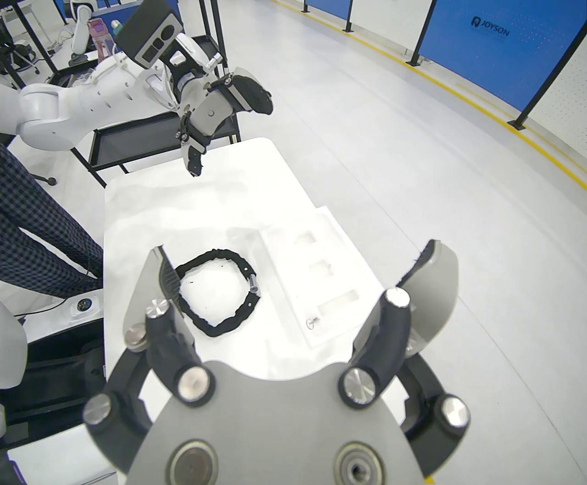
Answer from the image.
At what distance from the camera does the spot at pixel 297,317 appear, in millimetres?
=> 487
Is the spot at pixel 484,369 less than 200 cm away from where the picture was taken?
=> yes
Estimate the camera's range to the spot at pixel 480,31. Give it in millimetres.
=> 1760
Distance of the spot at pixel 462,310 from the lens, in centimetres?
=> 104.5
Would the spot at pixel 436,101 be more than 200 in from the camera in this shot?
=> no
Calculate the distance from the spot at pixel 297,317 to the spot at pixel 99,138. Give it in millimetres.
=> 1252
